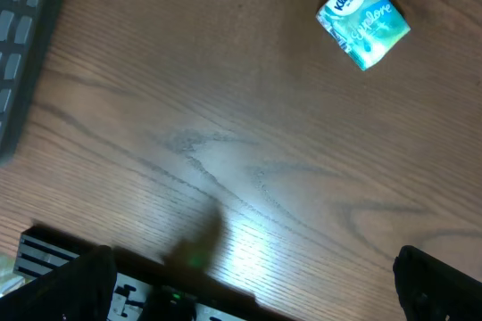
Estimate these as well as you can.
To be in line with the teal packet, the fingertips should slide 4.2 inches to the right.
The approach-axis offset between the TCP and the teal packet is 8.9 inches.
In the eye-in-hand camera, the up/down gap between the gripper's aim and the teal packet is 2.7 inches up.
